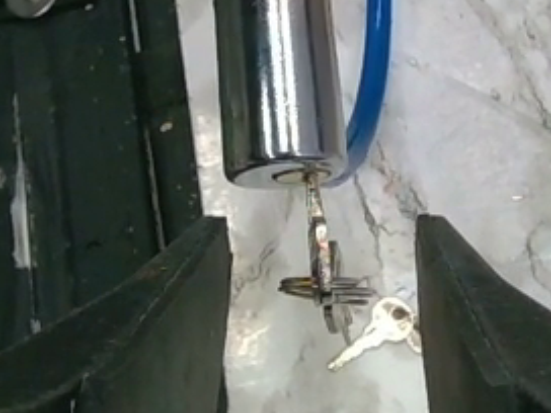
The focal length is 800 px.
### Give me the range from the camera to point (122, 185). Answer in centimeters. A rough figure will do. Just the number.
41

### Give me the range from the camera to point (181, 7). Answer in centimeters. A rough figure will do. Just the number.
42

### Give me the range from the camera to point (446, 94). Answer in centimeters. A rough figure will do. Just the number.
38

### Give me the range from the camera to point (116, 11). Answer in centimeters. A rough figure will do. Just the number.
43

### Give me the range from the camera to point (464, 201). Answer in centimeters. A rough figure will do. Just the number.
37

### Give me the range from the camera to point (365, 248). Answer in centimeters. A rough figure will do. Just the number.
37

